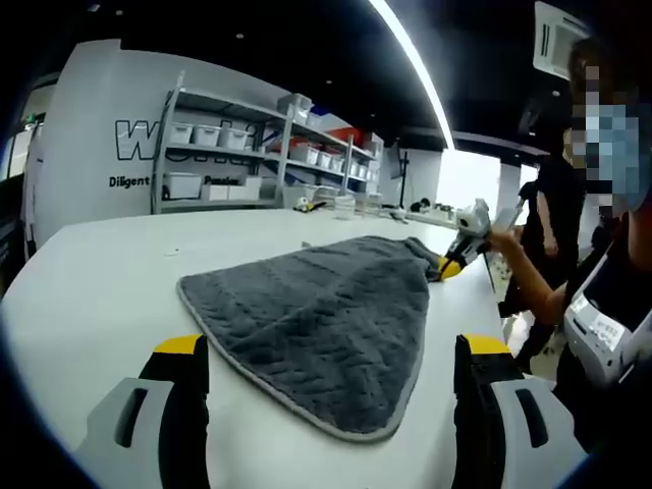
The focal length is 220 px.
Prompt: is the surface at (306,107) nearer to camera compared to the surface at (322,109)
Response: yes

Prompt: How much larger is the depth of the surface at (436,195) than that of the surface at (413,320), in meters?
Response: approx. 5.16 m

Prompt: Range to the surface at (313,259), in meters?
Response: approx. 0.46 m

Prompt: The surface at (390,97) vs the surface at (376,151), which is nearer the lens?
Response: the surface at (390,97)

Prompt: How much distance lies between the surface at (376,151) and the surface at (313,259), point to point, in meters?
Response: approx. 5.11 m

